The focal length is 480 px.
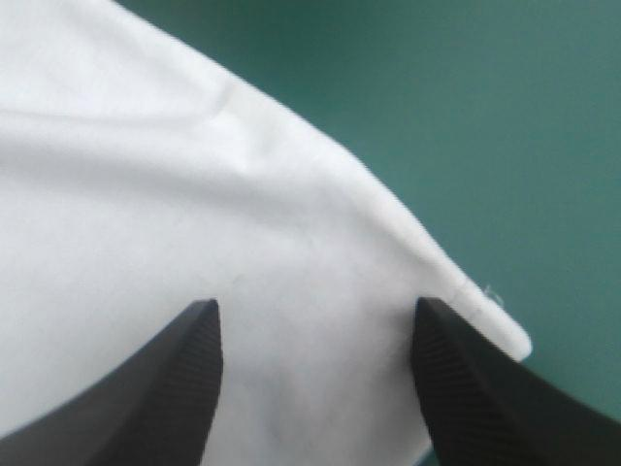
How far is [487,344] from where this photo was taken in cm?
9.5

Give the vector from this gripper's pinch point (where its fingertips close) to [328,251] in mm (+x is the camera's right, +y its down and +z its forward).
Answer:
(4, -21, 11)

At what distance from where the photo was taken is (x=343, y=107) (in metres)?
0.139

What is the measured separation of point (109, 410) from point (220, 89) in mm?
94

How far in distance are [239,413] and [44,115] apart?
103 millimetres

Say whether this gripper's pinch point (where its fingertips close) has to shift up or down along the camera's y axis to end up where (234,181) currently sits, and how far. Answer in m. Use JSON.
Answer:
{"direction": "up", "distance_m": 0.041}

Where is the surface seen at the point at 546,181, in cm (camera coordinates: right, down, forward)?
(6.5, -0.8, 13.3)

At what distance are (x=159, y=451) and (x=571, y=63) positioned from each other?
140 mm

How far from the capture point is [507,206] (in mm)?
133

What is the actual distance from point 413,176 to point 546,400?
0.235ft

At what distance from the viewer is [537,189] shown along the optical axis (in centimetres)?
13.3

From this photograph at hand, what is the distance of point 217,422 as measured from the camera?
13.0 cm

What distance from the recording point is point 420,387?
0.117m

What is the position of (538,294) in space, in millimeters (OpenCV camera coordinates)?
(61, 22, 129)

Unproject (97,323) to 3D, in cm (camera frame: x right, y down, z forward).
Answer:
(-5.9, 3.2, 13.5)

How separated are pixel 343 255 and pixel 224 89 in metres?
0.060

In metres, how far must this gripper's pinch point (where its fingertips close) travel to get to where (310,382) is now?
0.016

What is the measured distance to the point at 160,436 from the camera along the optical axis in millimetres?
81

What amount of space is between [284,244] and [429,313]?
0.044m

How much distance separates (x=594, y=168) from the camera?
0.434 feet

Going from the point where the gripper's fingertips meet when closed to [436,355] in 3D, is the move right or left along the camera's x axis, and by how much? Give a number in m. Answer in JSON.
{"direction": "right", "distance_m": 0.026}

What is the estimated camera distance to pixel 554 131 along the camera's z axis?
13.4 centimetres
